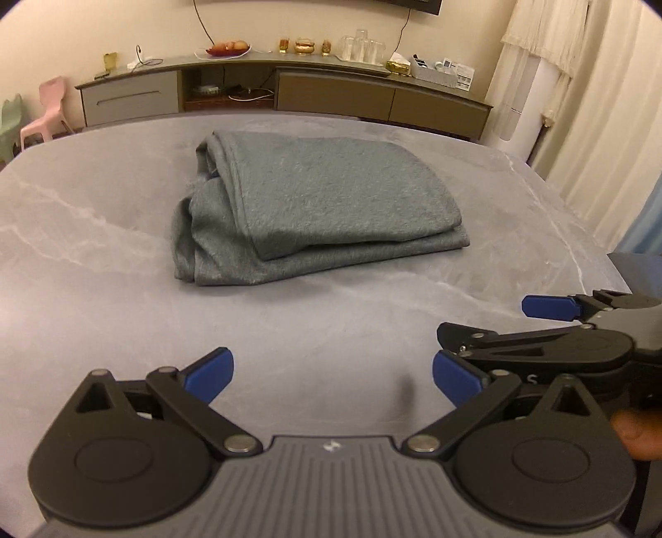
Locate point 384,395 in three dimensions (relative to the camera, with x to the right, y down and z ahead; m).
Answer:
(0.038, 0.083, 0.214)

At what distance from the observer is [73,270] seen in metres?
0.235

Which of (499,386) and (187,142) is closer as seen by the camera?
(499,386)

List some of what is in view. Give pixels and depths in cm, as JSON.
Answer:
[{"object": "fruit bowl", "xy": [229, 49], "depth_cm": 115.7}, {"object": "grey-green garment", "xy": [315, 207], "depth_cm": 24.9}, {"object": "grey marble table", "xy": [104, 248], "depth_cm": 26.0}, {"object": "long low sideboard", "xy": [290, 87], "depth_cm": 122.4}]

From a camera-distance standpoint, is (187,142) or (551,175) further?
(551,175)

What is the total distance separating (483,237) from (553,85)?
1641 millimetres

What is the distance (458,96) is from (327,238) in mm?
1574

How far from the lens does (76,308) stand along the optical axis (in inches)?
8.23

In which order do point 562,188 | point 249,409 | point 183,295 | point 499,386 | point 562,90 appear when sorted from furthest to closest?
1. point 562,188
2. point 562,90
3. point 183,295
4. point 249,409
5. point 499,386

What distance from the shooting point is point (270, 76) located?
4.450 ft

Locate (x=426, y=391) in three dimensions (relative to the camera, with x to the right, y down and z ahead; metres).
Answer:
(0.071, 0.085, 0.220)

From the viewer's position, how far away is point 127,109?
1114 mm

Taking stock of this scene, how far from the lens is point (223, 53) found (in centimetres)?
116.1

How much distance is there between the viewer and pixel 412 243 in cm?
29.7

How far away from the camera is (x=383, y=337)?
9.74 inches

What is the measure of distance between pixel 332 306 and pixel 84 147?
1.925 feet

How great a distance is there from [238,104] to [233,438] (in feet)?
5.170

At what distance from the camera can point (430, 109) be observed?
136.6 cm
